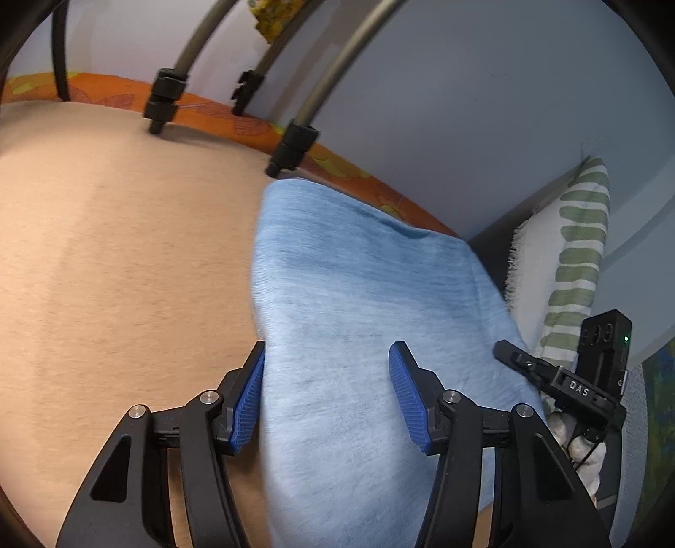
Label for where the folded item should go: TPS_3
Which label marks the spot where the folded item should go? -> The folded item should go to TPS_3.
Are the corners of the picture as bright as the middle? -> No, the corners are darkened
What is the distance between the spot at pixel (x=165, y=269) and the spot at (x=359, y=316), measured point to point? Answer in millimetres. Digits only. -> 100
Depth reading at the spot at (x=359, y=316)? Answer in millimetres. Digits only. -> 135
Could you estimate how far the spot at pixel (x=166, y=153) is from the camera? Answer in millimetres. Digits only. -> 129
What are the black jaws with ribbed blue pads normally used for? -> Gripping and picking up objects
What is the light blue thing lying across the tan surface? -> It is a piece of light blue fabric, possibly a folded garment.
